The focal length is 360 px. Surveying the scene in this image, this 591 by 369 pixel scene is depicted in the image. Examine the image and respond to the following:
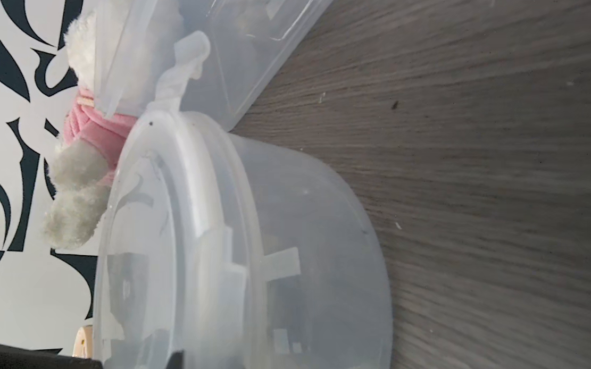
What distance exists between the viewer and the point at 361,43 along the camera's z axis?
18.1 cm

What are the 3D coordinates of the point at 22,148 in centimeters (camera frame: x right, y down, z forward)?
(-46.5, -5.6, 52.5)

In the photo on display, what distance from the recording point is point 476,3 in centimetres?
14.2

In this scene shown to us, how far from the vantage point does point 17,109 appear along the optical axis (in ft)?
1.689

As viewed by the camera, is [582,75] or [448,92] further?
[448,92]

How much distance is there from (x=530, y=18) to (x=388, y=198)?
0.073 metres

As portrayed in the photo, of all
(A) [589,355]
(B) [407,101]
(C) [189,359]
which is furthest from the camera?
(B) [407,101]

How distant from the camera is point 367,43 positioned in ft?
0.588

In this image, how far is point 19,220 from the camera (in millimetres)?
534

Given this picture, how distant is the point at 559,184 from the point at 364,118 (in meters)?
0.076

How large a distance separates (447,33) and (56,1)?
25.62 inches

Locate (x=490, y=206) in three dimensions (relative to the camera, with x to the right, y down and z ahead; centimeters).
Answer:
(6.1, 0.6, 13.4)

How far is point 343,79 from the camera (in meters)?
0.189

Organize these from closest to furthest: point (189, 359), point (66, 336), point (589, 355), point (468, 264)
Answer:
point (189, 359) < point (589, 355) < point (468, 264) < point (66, 336)

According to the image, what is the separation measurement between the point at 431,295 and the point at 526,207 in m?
0.043

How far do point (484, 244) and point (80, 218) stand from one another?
421 millimetres

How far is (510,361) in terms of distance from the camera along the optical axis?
0.412 feet

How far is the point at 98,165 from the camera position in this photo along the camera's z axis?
0.334m

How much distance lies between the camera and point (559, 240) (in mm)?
119

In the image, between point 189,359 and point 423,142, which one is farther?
point 423,142

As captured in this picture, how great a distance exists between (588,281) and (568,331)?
1.4 centimetres

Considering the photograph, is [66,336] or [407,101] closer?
[407,101]

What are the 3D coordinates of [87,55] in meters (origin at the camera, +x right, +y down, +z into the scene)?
(-0.198, -0.115, 0.303)
